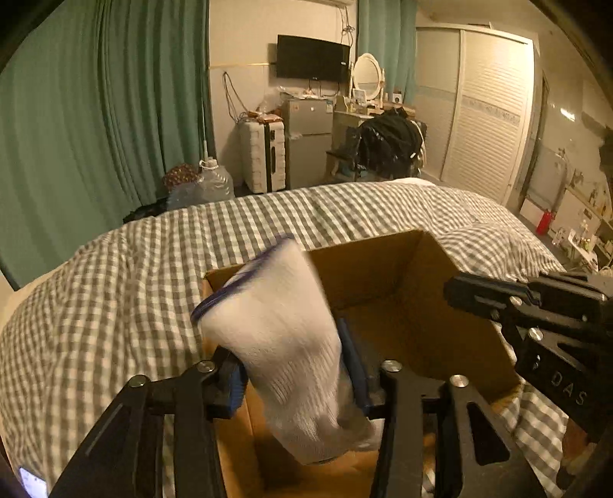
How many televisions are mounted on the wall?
There is one television on the wall.
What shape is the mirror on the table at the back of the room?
Oval
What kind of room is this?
A bedroom or small studio room
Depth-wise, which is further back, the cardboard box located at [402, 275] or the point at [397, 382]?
Looks like the cardboard box located at [402, 275].
